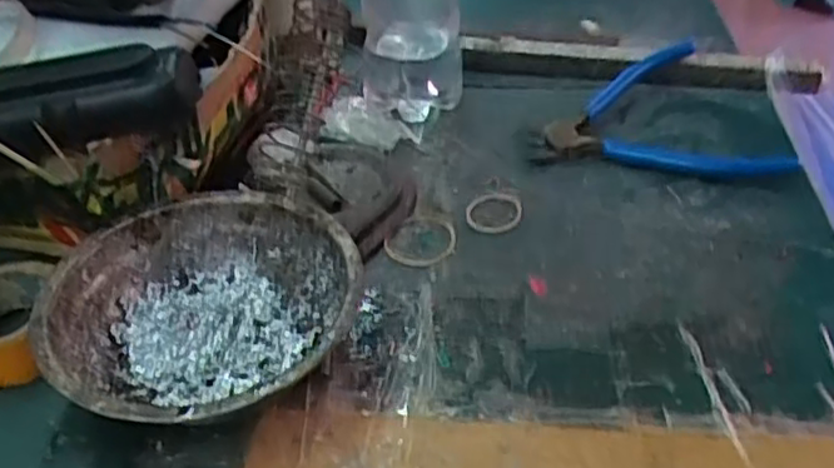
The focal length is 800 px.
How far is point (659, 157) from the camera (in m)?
0.47
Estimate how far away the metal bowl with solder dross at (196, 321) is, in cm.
33.5
